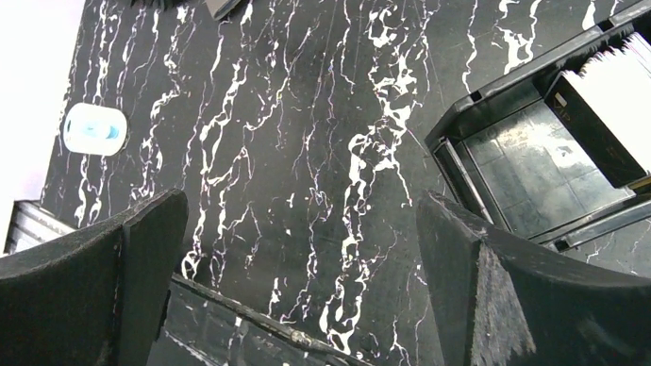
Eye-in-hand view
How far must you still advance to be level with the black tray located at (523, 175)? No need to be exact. The black tray: 12 cm.
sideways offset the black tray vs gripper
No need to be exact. Best guess: 18 cm to the right.
